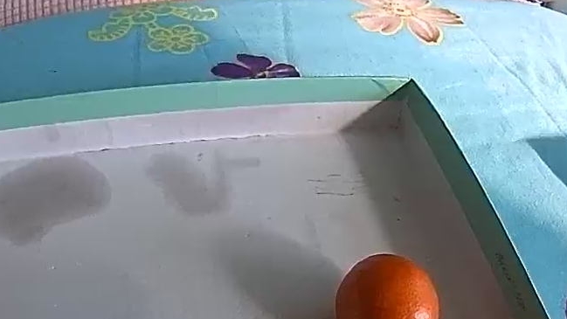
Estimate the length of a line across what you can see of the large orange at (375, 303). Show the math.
True size ≈ 3.4 cm
Edge pixels: (335, 297), (439, 314)
Apparent size = √((439 - 335)² + (314 - 297)²) = 105 px
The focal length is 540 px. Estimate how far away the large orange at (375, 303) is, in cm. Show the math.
Depth = focal length · true size / apparent size = 540 · 3.4 / 105 = 17.5 cm
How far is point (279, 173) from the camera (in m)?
0.24
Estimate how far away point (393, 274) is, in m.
0.17
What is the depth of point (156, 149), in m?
0.24
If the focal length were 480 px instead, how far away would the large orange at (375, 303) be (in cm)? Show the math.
Depth = focal length · true size / apparent size = 480 · 3.4 / 105 = 15.5 cm
